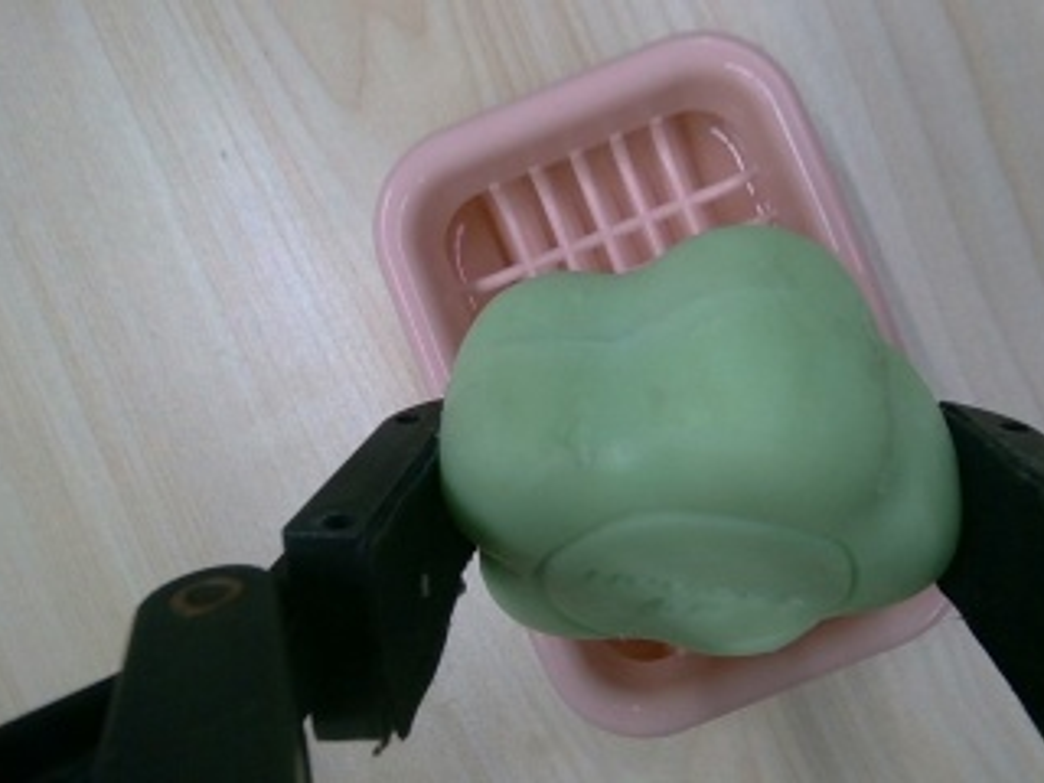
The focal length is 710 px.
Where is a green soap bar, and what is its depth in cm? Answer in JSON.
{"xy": [699, 458], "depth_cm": 6.7}
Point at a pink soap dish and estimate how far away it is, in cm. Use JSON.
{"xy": [660, 151], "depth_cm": 14.1}
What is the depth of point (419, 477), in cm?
7.7
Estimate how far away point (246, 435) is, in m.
0.167
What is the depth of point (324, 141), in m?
0.165
